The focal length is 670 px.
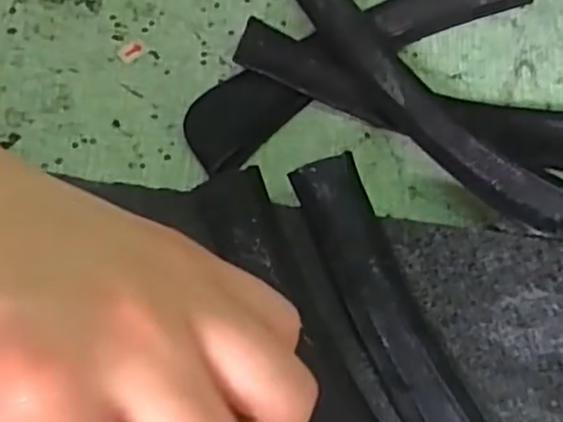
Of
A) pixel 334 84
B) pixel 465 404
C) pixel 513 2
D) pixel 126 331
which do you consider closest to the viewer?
pixel 126 331

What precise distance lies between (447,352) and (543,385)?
31mm

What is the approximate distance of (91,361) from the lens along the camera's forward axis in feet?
0.458

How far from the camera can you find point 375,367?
20.5 centimetres

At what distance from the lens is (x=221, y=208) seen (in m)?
0.223

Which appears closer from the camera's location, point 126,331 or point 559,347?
point 126,331

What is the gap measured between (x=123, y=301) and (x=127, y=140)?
0.122 meters

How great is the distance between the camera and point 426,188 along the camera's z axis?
258mm

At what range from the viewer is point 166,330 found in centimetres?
15.3

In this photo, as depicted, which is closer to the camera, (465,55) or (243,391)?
(243,391)

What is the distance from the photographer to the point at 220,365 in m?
0.159

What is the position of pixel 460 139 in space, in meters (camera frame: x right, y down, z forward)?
(0.066, -0.027, 0.247)

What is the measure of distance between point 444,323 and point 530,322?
2.8 cm

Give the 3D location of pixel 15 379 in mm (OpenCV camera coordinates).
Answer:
(-51, 32, 130)

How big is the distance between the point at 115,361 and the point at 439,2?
215 millimetres

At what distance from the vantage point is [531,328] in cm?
21.2

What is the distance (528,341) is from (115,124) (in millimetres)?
170

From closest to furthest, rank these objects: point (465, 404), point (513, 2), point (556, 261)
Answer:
point (465, 404) < point (556, 261) < point (513, 2)

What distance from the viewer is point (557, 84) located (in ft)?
0.920

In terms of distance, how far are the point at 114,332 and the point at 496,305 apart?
12.6 centimetres

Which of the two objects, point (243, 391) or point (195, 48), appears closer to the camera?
point (243, 391)

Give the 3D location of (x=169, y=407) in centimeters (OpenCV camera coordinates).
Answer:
(-2.5, 4.4, 15.0)

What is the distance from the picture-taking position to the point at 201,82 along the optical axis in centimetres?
26.9
